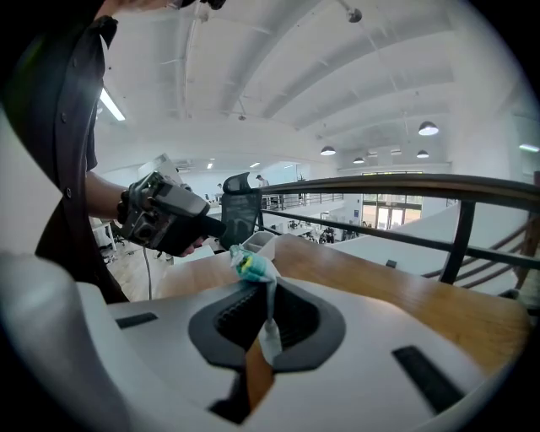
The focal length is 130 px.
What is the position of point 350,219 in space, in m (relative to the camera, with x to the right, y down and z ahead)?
(4.840, 0.383, 6.839)

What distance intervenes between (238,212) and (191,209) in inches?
37.36

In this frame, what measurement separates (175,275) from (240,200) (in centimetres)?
78.6

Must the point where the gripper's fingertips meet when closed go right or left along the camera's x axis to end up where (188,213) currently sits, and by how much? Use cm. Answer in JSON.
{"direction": "left", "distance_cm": 9.1}

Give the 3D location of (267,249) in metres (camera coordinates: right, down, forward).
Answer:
(-0.006, 0.121, 0.416)

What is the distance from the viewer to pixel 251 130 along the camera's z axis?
4047 mm

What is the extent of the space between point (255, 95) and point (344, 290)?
440.7cm

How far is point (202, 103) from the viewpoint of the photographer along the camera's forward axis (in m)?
2.61

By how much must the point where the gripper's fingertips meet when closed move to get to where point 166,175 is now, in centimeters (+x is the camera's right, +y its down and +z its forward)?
(-17.0, -11.9, 7.2)

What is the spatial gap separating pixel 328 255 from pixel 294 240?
0.645 ft

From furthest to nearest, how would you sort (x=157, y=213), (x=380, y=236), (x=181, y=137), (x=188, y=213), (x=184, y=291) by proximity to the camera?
1. (x=181, y=137)
2. (x=380, y=236)
3. (x=184, y=291)
4. (x=157, y=213)
5. (x=188, y=213)

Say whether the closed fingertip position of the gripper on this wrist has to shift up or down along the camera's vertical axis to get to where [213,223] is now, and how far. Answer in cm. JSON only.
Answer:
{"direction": "up", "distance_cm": 3.9}

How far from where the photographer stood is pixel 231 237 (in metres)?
1.09

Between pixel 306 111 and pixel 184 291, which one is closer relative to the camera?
pixel 184 291

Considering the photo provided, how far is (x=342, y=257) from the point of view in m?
0.40

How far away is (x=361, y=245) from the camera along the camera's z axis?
69.74 inches

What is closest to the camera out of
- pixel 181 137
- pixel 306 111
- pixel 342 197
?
pixel 181 137

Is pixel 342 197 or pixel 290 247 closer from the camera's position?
pixel 290 247

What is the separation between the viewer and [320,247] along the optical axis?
50.1 centimetres

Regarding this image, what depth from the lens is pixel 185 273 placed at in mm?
371

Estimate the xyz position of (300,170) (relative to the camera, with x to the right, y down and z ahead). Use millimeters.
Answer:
(1510, -2061, 5876)

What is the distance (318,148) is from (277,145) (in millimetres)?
2272

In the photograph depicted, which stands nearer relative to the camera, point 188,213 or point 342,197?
point 188,213

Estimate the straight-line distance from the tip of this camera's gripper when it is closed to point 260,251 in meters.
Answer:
0.29

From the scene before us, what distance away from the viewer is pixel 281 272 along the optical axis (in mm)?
369

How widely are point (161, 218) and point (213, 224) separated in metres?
0.09

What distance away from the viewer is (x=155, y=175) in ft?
0.51
